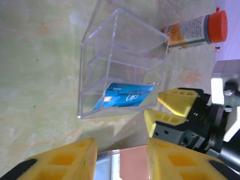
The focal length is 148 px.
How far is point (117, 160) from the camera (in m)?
0.218
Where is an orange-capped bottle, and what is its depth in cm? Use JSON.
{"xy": [195, 29], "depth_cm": 26.3}
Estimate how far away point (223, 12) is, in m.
0.244
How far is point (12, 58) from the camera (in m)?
0.136
